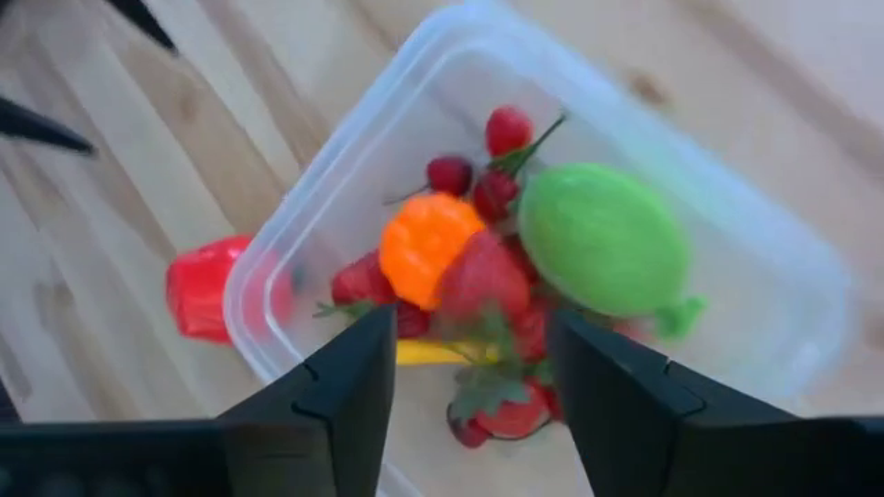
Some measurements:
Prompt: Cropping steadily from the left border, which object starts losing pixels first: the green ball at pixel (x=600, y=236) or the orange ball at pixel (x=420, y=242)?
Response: the orange ball

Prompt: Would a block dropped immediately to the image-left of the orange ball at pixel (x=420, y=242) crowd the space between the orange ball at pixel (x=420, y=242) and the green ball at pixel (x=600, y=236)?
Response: no

